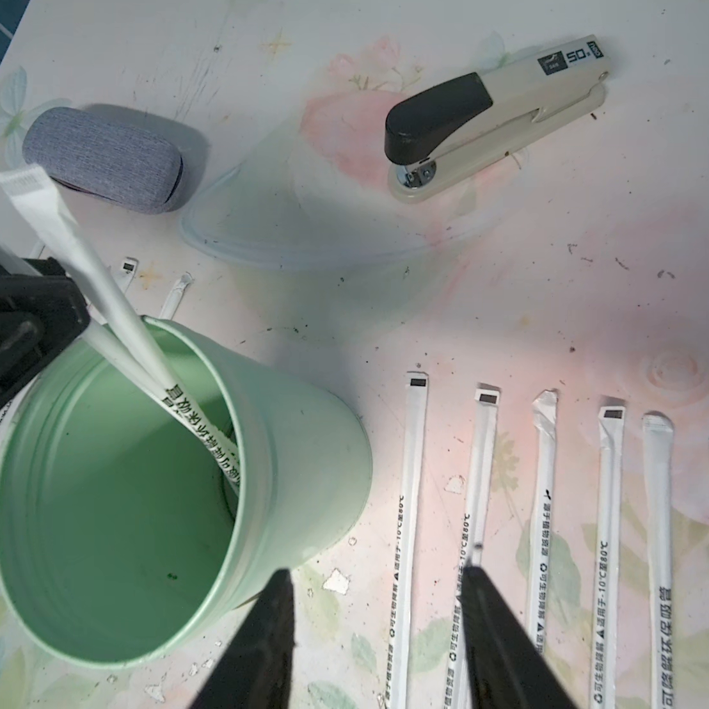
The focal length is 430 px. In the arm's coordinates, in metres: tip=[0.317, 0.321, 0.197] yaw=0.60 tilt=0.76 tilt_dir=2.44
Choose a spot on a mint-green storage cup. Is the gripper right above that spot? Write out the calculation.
Mint-green storage cup: pixel (127, 555)
Where the gripper would land: (443, 510)
Gap right in the image: about -0.131 m
Gap up in the image: about -0.013 m
Image right, in the arm's axes = (cos(yaw), sin(yaw)) = (cos(0.60), sin(0.60)) = (0.825, 0.565)
Image up, in the arm's axes = (-sin(yaw), cos(yaw)) = (-0.565, 0.825)
Move = gap right * image right + gap up * image up = -0.131 * (0.825, 0.565) + (-0.013) * (-0.565, 0.825) = (-0.101, -0.085) m
Target = tip + move = (0.317, 0.321) + (-0.101, -0.085) = (0.216, 0.236) m
Distance to move = sqrt((-0.101)^2 + (-0.085)^2) = 0.132 m
Lined up (within 0.02 m)? 0.132 >= 0.02, so no
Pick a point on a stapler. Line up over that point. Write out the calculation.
Stapler: pixel (469, 121)
Where the gripper would land: (443, 510)
Gap right in the image: about 0.029 m
Gap up in the image: about 0.216 m
Image right, in the arm's axes = (cos(yaw), sin(yaw)) = (cos(0.60), sin(0.60)) = (0.825, 0.565)
Image up, in the arm's axes = (-sin(yaw), cos(yaw)) = (-0.565, 0.825)
Move = gap right * image right + gap up * image up = 0.029 * (0.825, 0.565) + 0.216 * (-0.565, 0.825) = (-0.098, 0.195) m
Target = tip + move = (0.317, 0.321) + (-0.098, 0.195) = (0.219, 0.516) m
Distance to move = sqrt((-0.098)^2 + 0.195^2) = 0.218 m
Already lined up (within 0.02 m)? 0.218 >= 0.02, so no
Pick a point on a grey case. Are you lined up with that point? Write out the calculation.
Grey case: pixel (106, 158)
Where the gripper would land: (443, 510)
Gap right in the image: about -0.257 m
Gap up in the image: about 0.247 m
Image right, in the arm's axes = (cos(yaw), sin(yaw)) = (cos(0.60), sin(0.60)) = (0.825, 0.565)
Image up, in the arm's axes = (-sin(yaw), cos(yaw)) = (-0.565, 0.825)
Move = gap right * image right + gap up * image up = -0.257 * (0.825, 0.565) + 0.247 * (-0.565, 0.825) = (-0.352, 0.059) m
Target = tip + move = (0.317, 0.321) + (-0.352, 0.059) = (-0.035, 0.380) m
Distance to move = sqrt((-0.352)^2 + 0.059^2) = 0.357 m
Lined up (within 0.02 m)? 0.357 >= 0.02, so no
